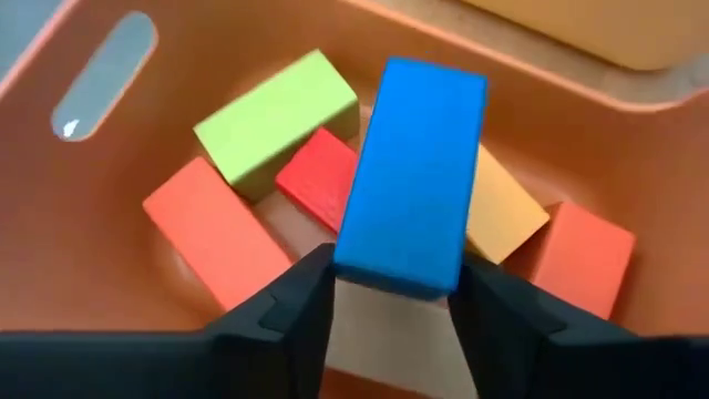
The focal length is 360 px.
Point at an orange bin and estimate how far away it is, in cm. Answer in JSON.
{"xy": [604, 153], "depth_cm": 13.8}
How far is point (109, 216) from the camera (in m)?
0.124
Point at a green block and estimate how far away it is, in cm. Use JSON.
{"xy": [252, 134], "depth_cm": 13.8}
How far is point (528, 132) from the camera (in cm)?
14.8
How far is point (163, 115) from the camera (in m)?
0.135
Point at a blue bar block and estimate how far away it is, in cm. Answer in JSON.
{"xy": [402, 233], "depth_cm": 8.8}
